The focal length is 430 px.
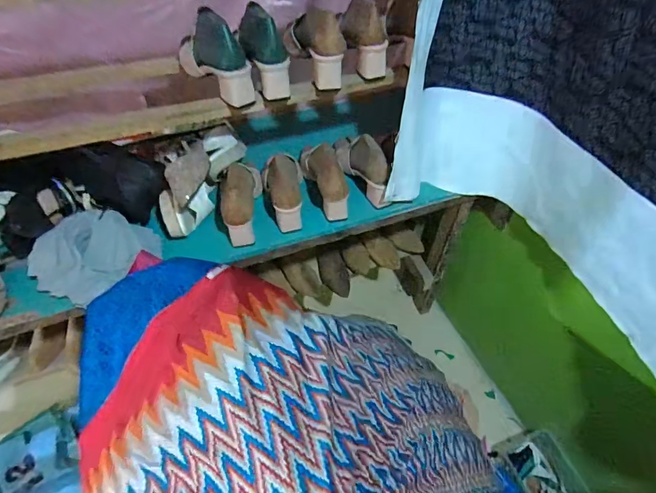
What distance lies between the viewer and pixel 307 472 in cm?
48.3

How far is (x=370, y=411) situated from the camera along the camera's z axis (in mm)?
606

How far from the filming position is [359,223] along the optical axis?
3.043 ft

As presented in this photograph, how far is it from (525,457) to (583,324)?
0.47 meters

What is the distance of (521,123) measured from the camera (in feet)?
2.76

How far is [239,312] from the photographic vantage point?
0.72 meters

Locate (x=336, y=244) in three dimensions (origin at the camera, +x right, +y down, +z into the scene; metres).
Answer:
(0.026, -0.006, 1.263)

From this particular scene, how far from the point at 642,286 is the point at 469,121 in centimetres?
43.3

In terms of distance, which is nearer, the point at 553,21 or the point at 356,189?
the point at 553,21

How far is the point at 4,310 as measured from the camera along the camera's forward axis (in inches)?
30.06

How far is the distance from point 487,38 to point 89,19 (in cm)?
73.2

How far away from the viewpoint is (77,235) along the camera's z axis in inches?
30.36

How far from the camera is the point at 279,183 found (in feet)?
2.75

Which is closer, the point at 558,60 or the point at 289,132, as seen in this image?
the point at 558,60

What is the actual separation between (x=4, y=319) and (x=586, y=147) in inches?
41.75

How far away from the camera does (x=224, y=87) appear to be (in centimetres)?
72.0

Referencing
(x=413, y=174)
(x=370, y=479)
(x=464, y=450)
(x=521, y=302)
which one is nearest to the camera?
(x=370, y=479)

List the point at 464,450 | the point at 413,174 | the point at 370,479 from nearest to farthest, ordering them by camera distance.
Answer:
the point at 370,479 → the point at 464,450 → the point at 413,174

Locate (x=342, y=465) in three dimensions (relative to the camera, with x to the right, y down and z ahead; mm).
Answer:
(17, 245, 488)

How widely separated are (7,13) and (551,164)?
40.67 inches

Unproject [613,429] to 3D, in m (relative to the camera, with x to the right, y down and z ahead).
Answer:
(0.622, 0.398, 0.929)

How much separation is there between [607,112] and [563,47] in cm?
14.7

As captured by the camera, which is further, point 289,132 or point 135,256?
point 289,132
